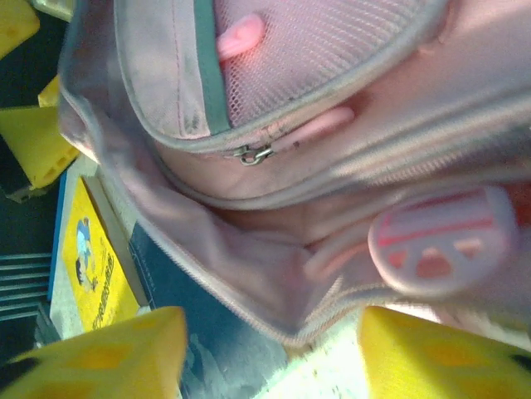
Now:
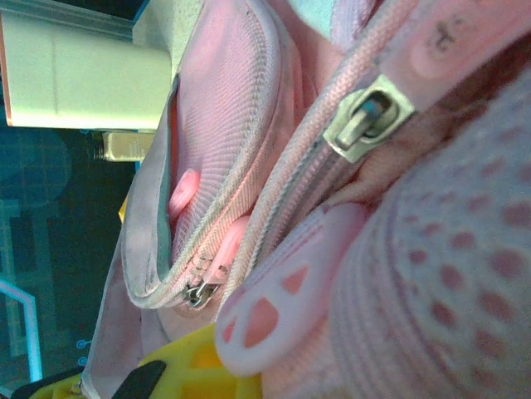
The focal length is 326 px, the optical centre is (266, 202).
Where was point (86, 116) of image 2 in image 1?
out of view
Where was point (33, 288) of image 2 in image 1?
out of view
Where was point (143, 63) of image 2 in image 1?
out of view
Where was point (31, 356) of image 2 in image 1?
out of view
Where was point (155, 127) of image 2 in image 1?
out of view
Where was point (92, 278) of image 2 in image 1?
out of view
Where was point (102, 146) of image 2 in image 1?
out of view
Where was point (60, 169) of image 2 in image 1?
out of view
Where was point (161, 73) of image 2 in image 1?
out of view
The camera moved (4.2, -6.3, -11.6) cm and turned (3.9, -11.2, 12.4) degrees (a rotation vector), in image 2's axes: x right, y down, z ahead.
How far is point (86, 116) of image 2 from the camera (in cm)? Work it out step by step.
Same point in image 1: out of view, so can't triangulate
Depth by eye ~ 44.1 cm
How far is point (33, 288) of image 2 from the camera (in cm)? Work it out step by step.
Same point in image 1: out of view, so can't triangulate
Depth by eye ~ 62.6 cm
